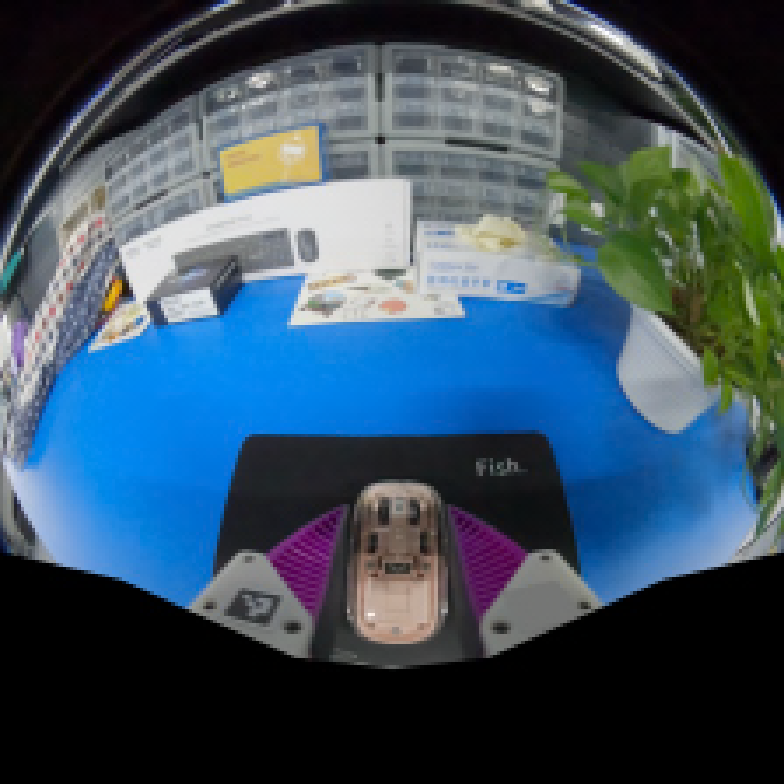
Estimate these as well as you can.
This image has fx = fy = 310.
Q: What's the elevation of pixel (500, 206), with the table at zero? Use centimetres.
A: 9.5 cm
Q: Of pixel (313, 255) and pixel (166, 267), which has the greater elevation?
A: pixel (166, 267)
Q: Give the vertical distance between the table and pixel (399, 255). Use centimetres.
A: 2.5 cm
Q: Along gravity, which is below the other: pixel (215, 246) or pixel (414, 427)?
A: pixel (414, 427)
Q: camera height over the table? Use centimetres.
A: 20.9 cm
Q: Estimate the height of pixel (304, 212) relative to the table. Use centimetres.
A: 10.3 cm
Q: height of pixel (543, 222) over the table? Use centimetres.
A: 8.0 cm
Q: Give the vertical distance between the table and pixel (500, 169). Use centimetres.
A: 16.2 cm
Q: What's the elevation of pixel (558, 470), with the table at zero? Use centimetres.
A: 0.0 cm
